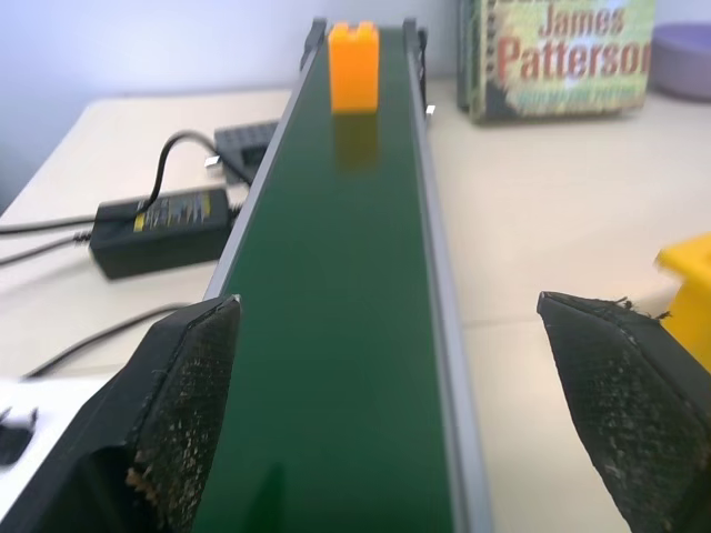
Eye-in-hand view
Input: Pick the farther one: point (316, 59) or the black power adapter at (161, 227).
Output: Point (316, 59).
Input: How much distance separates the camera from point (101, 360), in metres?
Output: Depth: 0.250 m.
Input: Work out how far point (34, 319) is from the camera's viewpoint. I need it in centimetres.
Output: Its depth is about 27.7 cm.
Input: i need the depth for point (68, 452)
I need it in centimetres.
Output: It's about 5.5 cm away.
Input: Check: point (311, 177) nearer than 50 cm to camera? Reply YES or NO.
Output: YES
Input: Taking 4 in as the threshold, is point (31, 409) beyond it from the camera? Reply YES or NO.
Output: YES
